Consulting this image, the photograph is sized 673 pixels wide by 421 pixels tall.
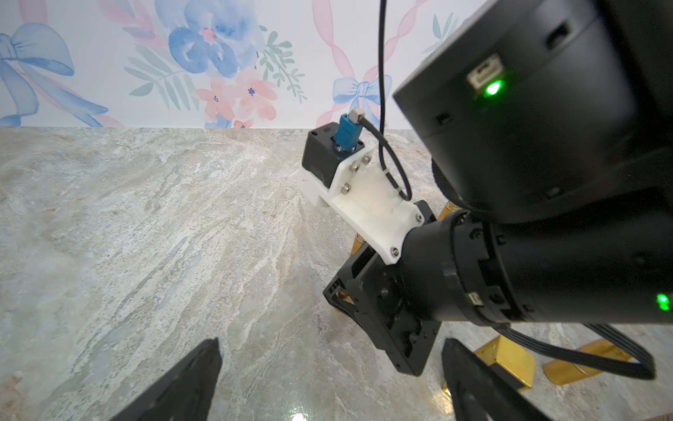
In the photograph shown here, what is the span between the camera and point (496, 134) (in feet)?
0.227

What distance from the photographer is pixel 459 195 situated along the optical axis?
0.318 ft

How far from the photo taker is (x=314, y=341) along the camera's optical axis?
0.218 m

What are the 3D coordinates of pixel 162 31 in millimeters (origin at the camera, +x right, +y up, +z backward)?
(-267, 268, -371)

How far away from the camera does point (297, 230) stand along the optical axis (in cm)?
30.9

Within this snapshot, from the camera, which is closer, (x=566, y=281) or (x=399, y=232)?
(x=566, y=281)

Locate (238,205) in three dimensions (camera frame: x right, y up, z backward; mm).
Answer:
(-128, 10, -325)

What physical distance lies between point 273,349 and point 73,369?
14.7cm

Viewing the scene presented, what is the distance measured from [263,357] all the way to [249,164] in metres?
0.284

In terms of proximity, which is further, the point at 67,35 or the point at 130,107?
the point at 130,107

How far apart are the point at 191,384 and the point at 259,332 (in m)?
0.153

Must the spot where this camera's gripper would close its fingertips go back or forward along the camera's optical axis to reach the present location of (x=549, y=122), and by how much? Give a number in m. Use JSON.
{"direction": "back", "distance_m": 0.032}

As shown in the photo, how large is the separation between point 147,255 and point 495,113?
31.3 centimetres

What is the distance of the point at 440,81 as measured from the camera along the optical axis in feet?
0.231

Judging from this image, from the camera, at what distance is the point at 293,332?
0.221m

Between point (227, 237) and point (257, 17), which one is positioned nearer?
point (227, 237)

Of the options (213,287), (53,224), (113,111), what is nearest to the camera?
(213,287)

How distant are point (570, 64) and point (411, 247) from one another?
9.9cm

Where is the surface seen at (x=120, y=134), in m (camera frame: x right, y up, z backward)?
(-0.355, 0.124, -0.397)

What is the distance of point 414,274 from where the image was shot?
136mm

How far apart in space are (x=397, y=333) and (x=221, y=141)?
1.388 feet

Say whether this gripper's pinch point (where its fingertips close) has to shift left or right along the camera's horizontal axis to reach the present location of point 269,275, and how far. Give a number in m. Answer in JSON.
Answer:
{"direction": "left", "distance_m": 0.068}

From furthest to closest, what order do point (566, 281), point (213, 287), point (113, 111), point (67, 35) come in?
1. point (113, 111)
2. point (67, 35)
3. point (213, 287)
4. point (566, 281)

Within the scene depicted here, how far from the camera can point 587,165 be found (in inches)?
2.54

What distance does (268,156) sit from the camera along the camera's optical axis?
16.51 inches

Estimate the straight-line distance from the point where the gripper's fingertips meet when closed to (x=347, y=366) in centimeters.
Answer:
13.7

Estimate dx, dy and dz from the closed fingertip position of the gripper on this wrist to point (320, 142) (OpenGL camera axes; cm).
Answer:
(-0.7, 9.1, -5.0)
